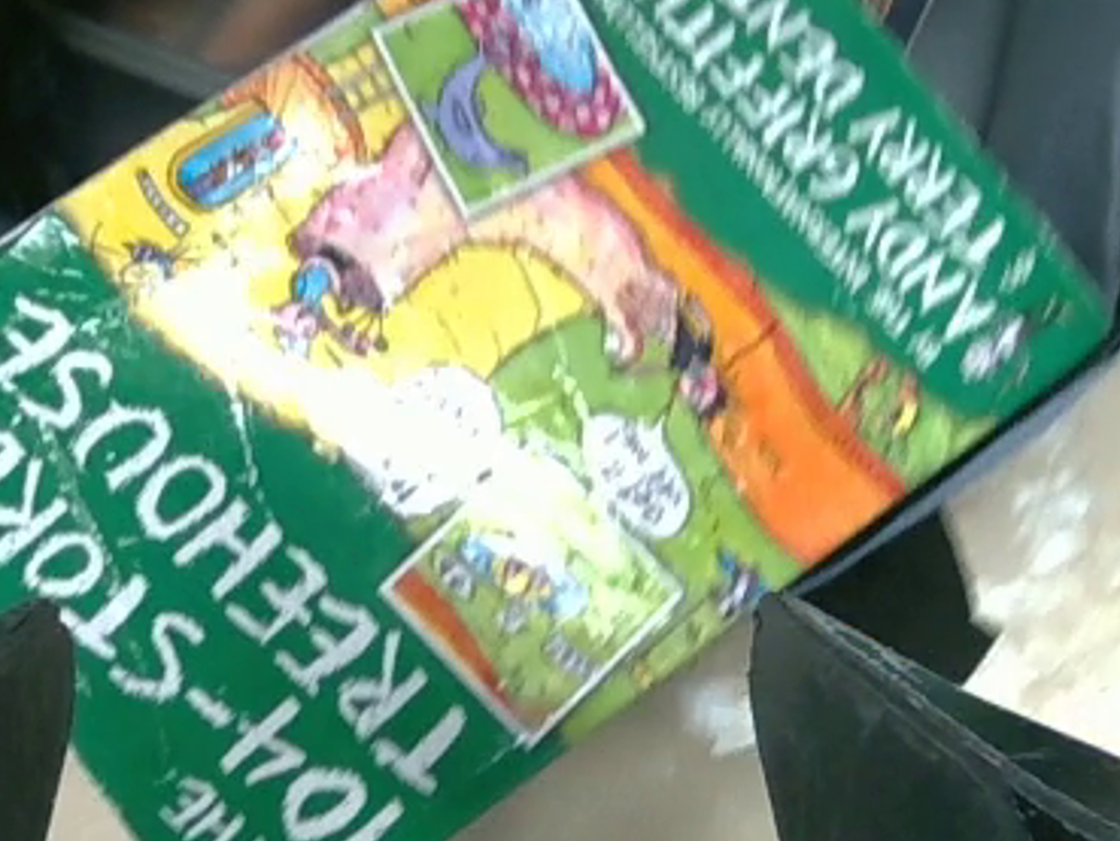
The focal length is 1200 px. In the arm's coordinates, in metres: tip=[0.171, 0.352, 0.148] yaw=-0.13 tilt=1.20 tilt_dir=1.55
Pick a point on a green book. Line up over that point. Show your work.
Green book: at (399, 411)
Spot straight below the gripper: (510, 692)
Offset right in the picture ~ -0.015 m
Offset up in the picture ~ 0.047 m
Picture right, in the arm's axes = (cos(yaw), sin(yaw)) = (cos(-0.13), sin(-0.13)) = (0.992, -0.130)
Picture up, in the arm's axes = (-sin(yaw), cos(yaw)) = (0.130, 0.992)
Move = offset right * picture right + offset up * picture up = -0.015 * (0.992, -0.130) + 0.047 * (0.130, 0.992) = (-0.009, 0.049) m
Goal = tip + move = (0.171, 0.352) + (-0.009, 0.049) = (0.162, 0.401) m
Distance to move = sqrt((-0.009)**2 + 0.049**2) = 0.050 m
Lined up already (within 0.02 m)? 0.050 >= 0.02, so no
